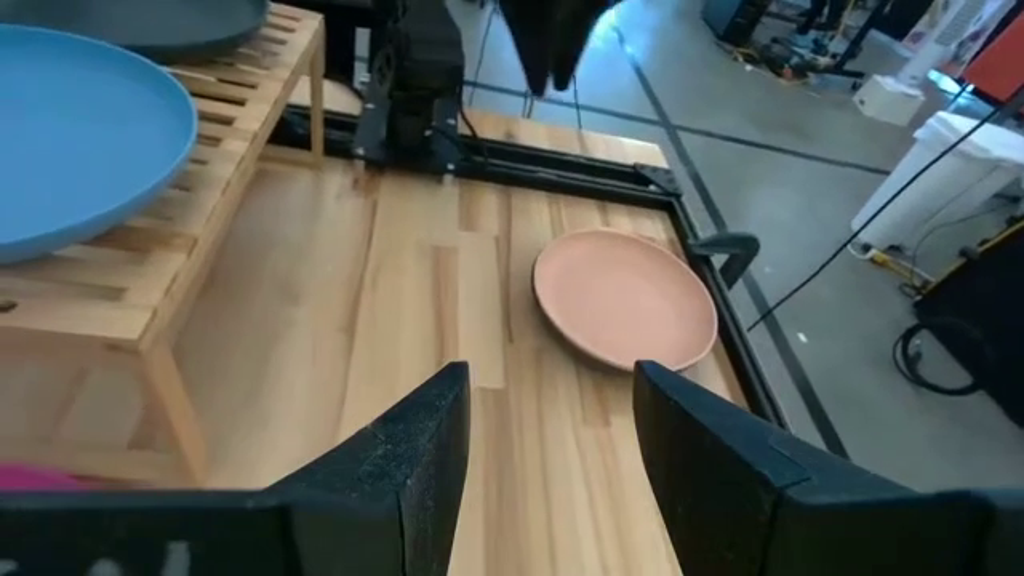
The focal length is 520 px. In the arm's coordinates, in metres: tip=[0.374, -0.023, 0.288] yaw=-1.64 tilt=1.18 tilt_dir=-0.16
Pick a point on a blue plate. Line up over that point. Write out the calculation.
Blue plate: pixel (98, 111)
Where the gripper would land: below the image
Error right in the image ≈ -0.233 m
Error up in the image ≈ 0.220 m
Image right, in the arm's axes = (cos(yaw), sin(yaw)) = (cos(-1.64), sin(-1.64)) = (-0.069, -0.998)
Image up, in the arm's axes = (-sin(yaw), cos(yaw)) = (0.998, -0.069)
Move = error right × image right + error up × image up = -0.233 × (-0.069, -0.998) + 0.220 × (0.998, -0.069) = (0.236, 0.217) m
Goal = tip + move = (0.374, -0.023) + (0.236, 0.217) = (0.610, 0.194) m
Length of the move = √(0.236² + 0.217²) = 0.321 m
Lined up before moving (within 0.02 m)? 0.321 ≥ 0.02, so no
